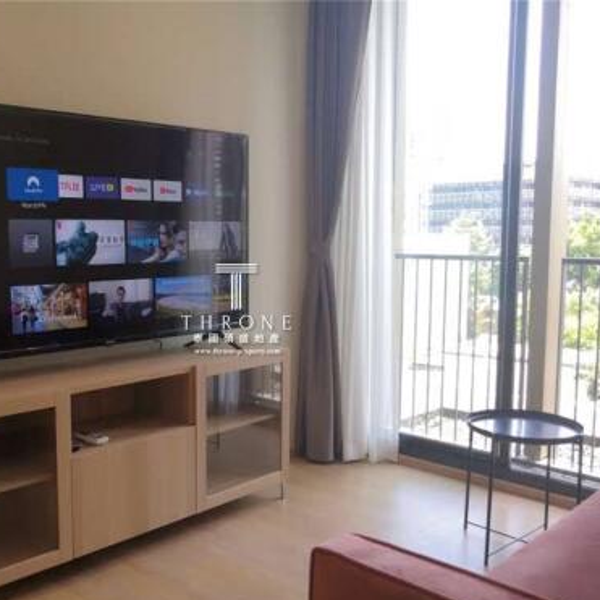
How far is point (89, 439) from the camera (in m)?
2.50
